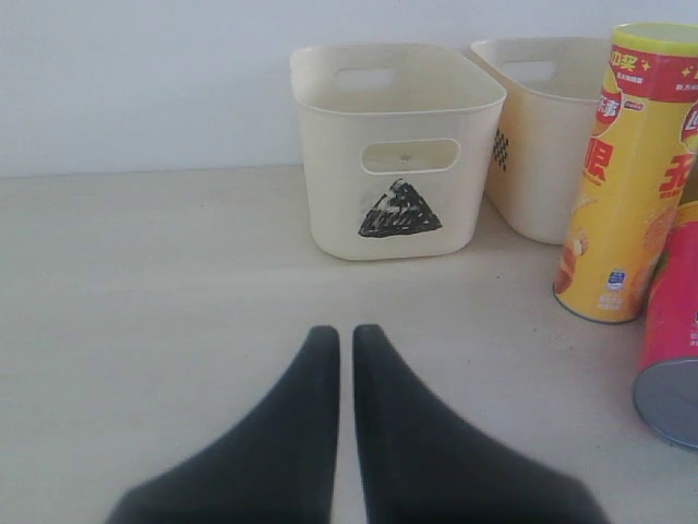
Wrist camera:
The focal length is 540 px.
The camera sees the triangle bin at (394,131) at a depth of 40.9 cm.
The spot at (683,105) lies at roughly 32.0 cm from the camera.
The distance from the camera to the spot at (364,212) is 44.9 cm.
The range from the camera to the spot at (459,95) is 54.7 cm.
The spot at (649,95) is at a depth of 32.5 cm.
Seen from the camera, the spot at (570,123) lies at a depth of 42.9 cm.
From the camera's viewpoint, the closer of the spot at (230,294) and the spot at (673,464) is the spot at (673,464).
